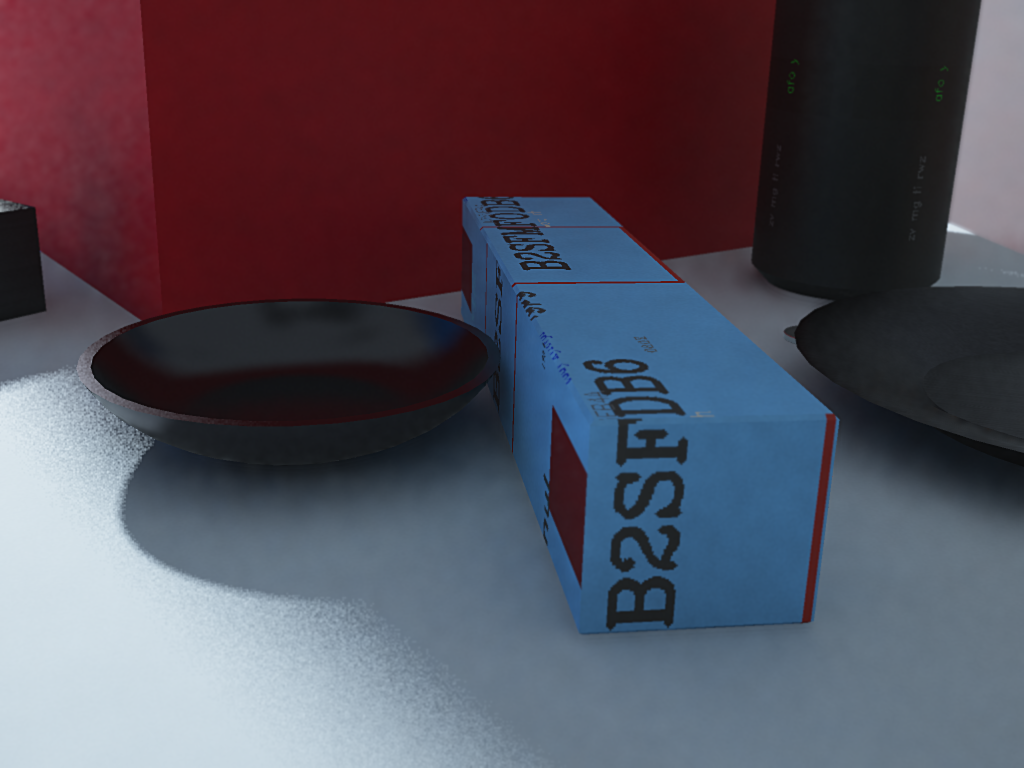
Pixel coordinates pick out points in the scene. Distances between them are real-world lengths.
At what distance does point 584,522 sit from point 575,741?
0.118ft

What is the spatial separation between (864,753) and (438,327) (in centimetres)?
17.0

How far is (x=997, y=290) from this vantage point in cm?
37.3

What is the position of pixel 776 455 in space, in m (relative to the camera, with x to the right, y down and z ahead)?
(0.043, 0.012, 0.192)

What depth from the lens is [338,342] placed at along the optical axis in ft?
1.044

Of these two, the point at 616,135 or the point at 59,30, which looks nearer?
the point at 59,30

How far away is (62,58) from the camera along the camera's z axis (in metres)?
0.388

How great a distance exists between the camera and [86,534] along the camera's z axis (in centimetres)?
22.9

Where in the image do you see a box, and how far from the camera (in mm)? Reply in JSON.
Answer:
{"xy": [645, 426], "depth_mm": 187}

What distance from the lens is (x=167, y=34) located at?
329mm

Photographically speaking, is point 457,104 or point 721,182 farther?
point 721,182

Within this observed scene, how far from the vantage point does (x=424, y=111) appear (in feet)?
1.260

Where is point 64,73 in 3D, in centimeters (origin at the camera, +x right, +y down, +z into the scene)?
(-14.8, -10.3, 38.9)

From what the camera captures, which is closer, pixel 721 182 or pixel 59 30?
pixel 59 30

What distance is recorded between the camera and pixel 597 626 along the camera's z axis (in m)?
0.198

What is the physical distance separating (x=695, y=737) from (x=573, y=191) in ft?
0.936

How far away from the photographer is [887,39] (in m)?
0.379

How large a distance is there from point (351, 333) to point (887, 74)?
0.198 meters
